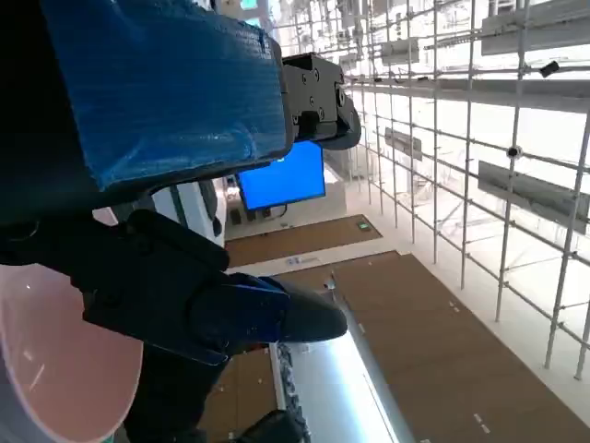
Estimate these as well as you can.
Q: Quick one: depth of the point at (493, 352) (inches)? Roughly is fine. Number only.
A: 96
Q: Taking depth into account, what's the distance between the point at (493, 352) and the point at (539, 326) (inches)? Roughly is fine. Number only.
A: 19
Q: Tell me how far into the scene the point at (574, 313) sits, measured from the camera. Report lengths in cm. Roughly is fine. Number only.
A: 246
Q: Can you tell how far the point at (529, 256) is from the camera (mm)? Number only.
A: 2834
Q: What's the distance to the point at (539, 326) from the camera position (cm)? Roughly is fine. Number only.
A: 261
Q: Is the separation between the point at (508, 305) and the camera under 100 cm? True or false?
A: false
